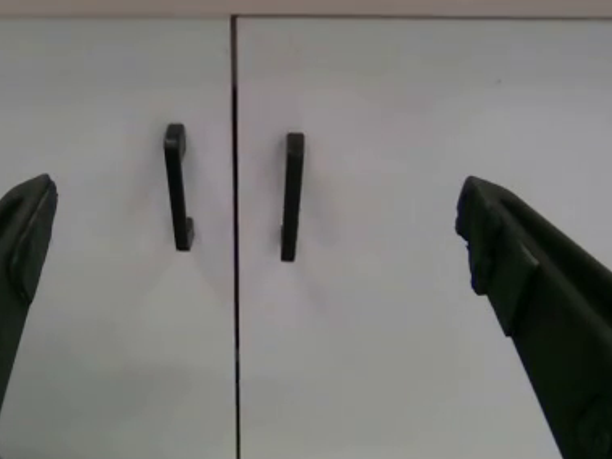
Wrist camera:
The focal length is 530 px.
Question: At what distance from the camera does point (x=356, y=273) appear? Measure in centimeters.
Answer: 44

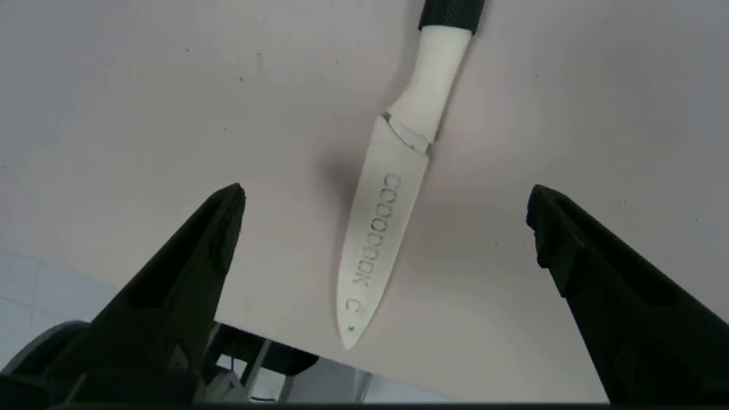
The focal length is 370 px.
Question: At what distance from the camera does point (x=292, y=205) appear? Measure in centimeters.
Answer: 17

